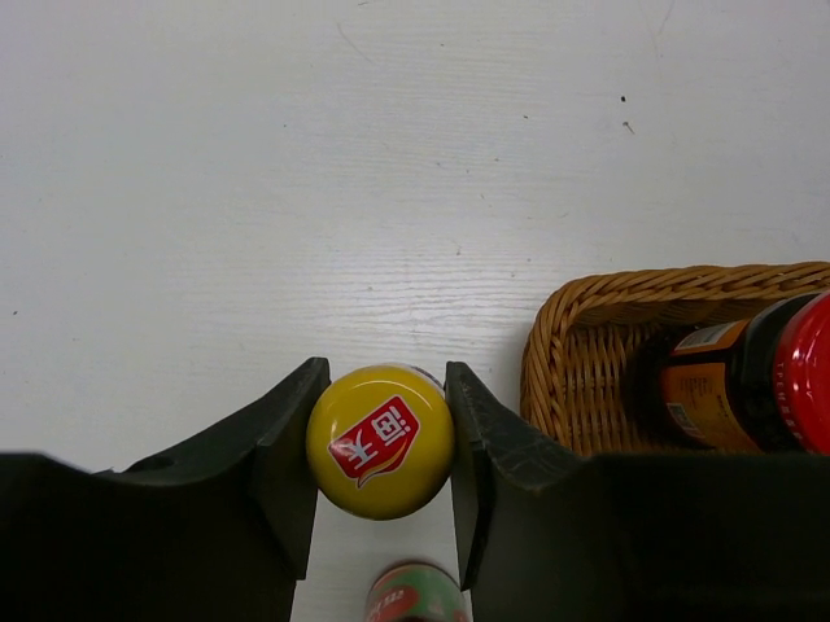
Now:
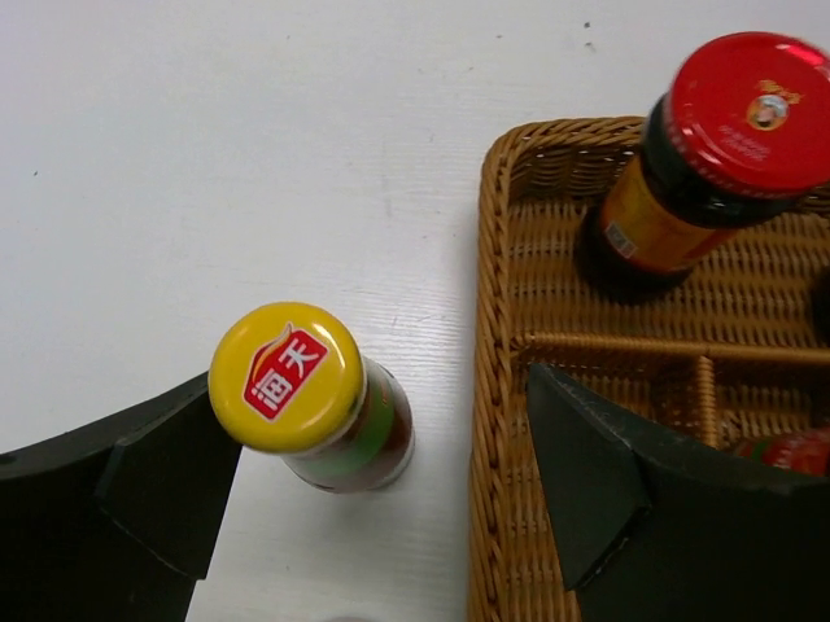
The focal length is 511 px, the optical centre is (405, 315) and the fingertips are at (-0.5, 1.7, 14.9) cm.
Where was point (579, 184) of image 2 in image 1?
[626, 316]
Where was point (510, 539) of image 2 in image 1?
out of view
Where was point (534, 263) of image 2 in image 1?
[580, 402]
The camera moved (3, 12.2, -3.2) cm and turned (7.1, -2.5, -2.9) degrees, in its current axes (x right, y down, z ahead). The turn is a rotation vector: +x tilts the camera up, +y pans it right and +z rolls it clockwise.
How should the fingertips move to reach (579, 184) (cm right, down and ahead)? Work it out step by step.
In image 1: (626, 316)
Lens distortion: small
With the camera's turn undone = (626, 316) rotated by (-7.1, 2.5, 2.9) degrees = (653, 392)
Parallax in y = 392 - 184 = 208 px
Pixels from centre = 392 - 315 = 77 px
Depth = (focal length * move down - pixels from centre * move ahead) / parallax = (511 * 12.2 - 77 * (-3.2)) / 208 = (6234.2 - (-246.4)) / 208 = 6480.6 / 208 = 31.2 cm
Right of the camera = (x - centre x) * depth / focal length = (579 - 405) * 31.2 / 511 = 10.6 cm
Down from the camera = (y - centre y) * depth / focal length = (184 - 315) * 31.2 / 511 = -8.0 cm
From the fingertips = (right, down, depth) - fingertips = (10.6, -8.0, 31.2) - (-0.5, 1.7, 14.9) = (11.1, -9.7, 16.3) cm
Between the fingers? no
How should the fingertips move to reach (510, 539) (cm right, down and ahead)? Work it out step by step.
In image 1: out of view, so can't triangulate
Depth by eye: about 26.2 cm
Right of the camera = (x - centre x) * depth / focal length = (510 - 405) * 26.2 / 511 = 5.4 cm
Down from the camera = (y - centre y) * depth / focal length = (539 - 315) * 26.2 / 511 = 11.5 cm
From the fingertips = (right, down, depth) - fingertips = (5.4, 11.5, 26.2) - (-0.5, 1.7, 14.9) = (5.9, 9.8, 11.3) cm
Between the fingers? no
